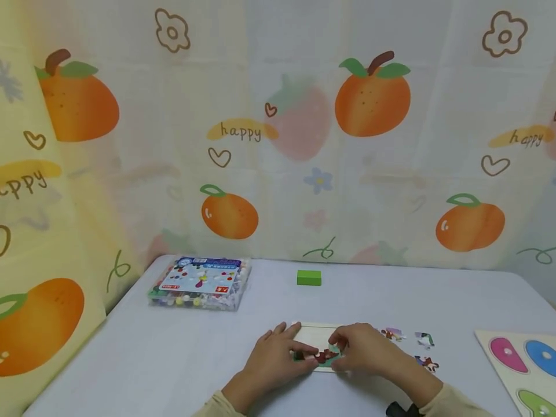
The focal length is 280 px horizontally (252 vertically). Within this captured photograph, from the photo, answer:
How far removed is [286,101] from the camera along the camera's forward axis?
0.563 meters

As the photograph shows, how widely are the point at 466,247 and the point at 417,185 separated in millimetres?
252

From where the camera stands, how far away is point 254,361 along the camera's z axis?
472 millimetres

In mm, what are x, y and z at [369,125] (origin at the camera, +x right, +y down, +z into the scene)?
(191, -191, 572)

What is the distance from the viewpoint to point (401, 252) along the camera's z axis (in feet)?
2.456

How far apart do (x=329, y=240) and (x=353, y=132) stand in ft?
1.030

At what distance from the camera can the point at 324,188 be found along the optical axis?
0.658m

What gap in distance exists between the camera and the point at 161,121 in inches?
24.51

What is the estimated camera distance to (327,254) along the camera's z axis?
764 mm

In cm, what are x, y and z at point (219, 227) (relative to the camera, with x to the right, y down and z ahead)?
(-15.8, 5.7, 77.1)

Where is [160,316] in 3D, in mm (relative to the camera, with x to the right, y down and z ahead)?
(-258, 264, 628)

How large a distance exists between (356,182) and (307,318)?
1.189ft

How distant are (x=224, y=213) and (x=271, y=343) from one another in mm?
371

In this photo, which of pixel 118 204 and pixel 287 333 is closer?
pixel 287 333

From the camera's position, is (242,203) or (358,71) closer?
(358,71)

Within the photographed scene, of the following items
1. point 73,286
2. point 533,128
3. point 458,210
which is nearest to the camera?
point 73,286

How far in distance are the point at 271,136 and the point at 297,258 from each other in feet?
1.234

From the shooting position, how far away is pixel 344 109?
55.7cm

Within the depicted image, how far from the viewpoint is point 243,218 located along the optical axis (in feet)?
2.406

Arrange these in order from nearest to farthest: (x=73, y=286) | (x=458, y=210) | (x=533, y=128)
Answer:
(x=73, y=286) < (x=533, y=128) < (x=458, y=210)

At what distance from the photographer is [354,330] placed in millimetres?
477

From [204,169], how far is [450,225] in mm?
629
